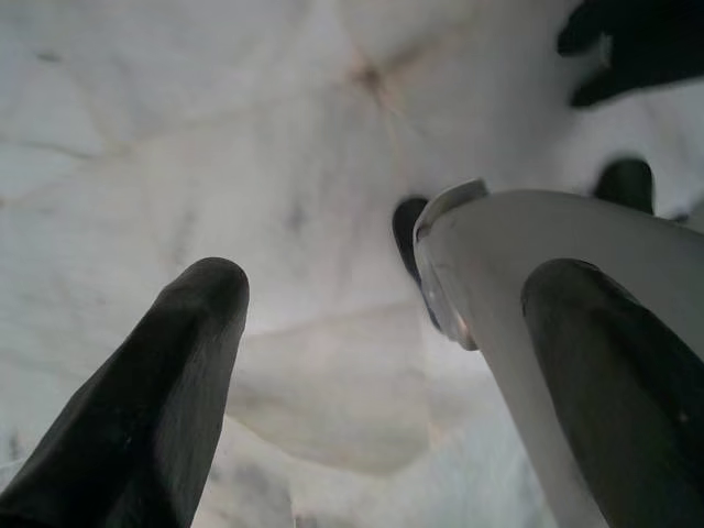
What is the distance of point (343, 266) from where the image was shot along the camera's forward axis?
61.5 cm

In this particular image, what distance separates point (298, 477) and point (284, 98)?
549mm

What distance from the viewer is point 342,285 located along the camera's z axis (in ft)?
2.03

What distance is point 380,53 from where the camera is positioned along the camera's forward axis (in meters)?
0.56

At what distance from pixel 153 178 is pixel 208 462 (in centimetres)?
61.2

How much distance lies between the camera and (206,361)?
7.4 centimetres

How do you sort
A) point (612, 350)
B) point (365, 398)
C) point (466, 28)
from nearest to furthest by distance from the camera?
point (612, 350)
point (466, 28)
point (365, 398)

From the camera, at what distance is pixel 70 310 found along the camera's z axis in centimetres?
66.5

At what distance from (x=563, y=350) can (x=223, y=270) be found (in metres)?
0.07

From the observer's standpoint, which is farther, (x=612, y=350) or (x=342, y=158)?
(x=342, y=158)

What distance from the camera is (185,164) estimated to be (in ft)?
1.99

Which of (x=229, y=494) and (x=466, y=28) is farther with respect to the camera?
(x=229, y=494)

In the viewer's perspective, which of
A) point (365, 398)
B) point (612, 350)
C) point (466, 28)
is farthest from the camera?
point (365, 398)

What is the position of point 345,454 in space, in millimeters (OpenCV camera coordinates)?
(-14, 274, 653)

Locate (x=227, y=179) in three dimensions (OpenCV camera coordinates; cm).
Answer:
(-17.7, -12.6, 60.5)

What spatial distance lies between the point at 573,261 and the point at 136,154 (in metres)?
0.64

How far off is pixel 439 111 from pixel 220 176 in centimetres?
30.9

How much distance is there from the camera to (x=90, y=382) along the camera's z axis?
61 mm

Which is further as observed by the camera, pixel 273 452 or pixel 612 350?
pixel 273 452

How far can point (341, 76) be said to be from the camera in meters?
0.57

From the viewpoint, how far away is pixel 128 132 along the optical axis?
1.977ft

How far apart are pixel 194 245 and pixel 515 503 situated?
60.5 cm

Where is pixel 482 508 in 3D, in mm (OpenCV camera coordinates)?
(190, 356, 655)
